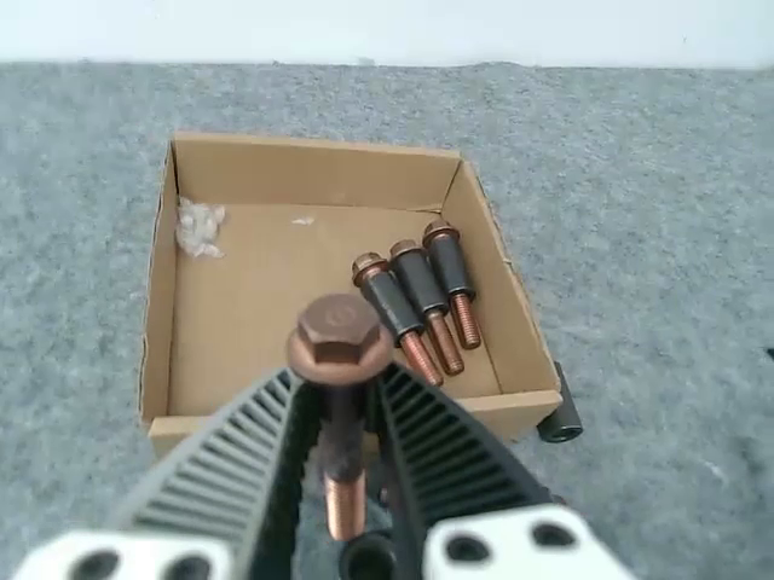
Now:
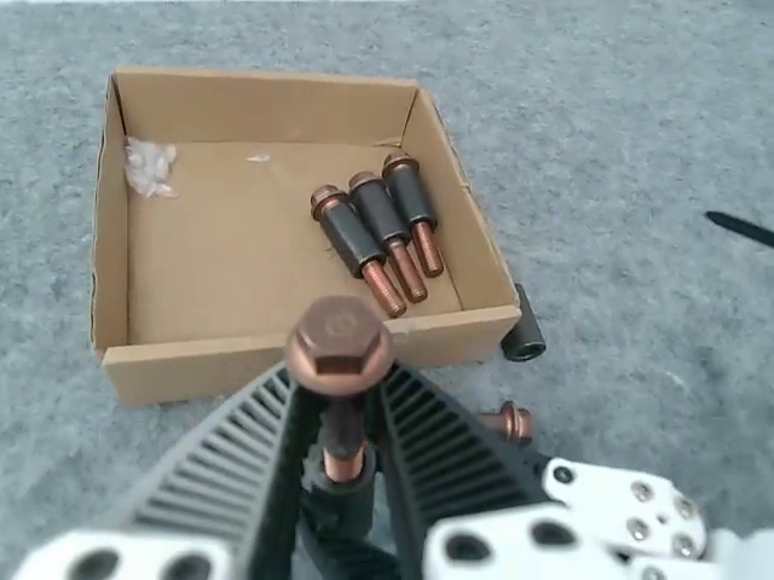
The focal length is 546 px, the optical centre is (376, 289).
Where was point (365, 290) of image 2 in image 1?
[402, 359]
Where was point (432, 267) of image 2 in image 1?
[469, 340]
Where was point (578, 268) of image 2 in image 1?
[615, 346]
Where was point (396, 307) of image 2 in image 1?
[431, 379]
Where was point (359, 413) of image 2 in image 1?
on the gripper
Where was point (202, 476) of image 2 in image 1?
on the gripper
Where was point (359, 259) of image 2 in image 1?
[399, 329]
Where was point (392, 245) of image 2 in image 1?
[431, 317]
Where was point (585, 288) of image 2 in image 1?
[623, 366]
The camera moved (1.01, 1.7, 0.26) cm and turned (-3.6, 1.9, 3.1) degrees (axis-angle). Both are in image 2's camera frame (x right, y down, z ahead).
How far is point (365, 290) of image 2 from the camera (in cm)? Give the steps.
Match in image 1: (402, 359)
Lens distortion: small
Without the rotation = (402, 359) rotated by (3.6, -1.9, -3.1) degrees = (387, 323)
Parallax in y = 323 - 290 = 33 px
Pixels from centre = 323 - 289 = 34 px
Depth = (focal length * move down - pixels from centre * move ahead) / parallax = (546 * 1.7 - 34 * 0.26) / 33 = (928.2 - 8.84) / 33 = 919.36 / 33 = 27.9 cm
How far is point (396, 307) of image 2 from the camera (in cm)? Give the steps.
Match in image 1: (431, 379)
Lens distortion: small
Without the rotation = (431, 379) rotated by (3.6, -1.9, -3.1) degrees = (416, 341)
Parallax in y = 341 - 307 = 34 px
Pixels from centre = 341 - 289 = 52 px
Depth = (focal length * move down - pixels from centre * move ahead) / parallax = (546 * 1.7 - 52 * 0.26) / 34 = (928.2 - 13.52) / 34 = 914.68 / 34 = 26.9 cm
